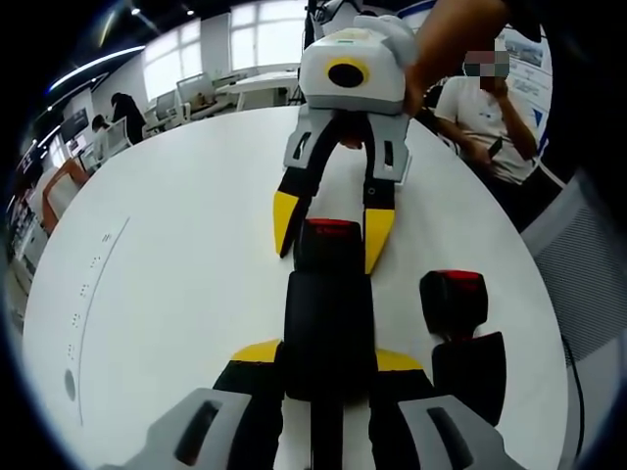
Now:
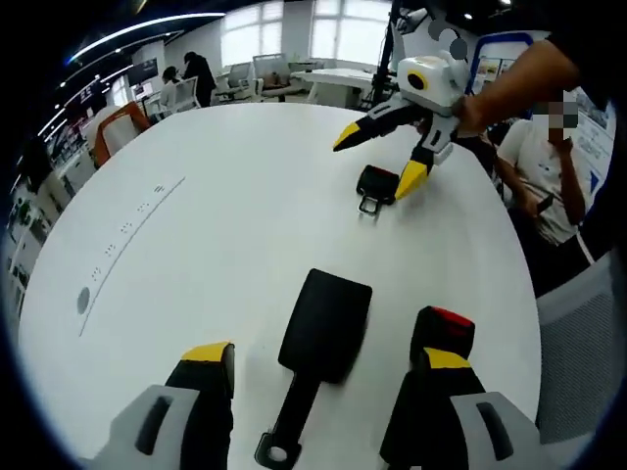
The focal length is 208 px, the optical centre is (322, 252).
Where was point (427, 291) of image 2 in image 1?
[418, 258]
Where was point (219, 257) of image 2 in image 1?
[181, 292]
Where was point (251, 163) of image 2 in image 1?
[191, 182]
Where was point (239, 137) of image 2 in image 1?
[174, 162]
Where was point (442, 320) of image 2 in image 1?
[451, 280]
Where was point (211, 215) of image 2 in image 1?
[161, 249]
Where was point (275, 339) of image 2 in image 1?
hidden
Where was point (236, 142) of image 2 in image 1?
[172, 167]
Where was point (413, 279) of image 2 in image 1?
[399, 251]
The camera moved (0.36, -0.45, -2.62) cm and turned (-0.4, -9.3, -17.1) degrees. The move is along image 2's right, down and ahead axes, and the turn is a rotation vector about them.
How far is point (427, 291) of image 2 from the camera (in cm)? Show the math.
Same point in image 1: (418, 258)
Lens distortion: too large to triangulate
Depth ≈ 17.9 cm
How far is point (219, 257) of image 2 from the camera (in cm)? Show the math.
Same point in image 1: (181, 292)
Lens distortion: too large to triangulate
Depth ≈ 18.4 cm
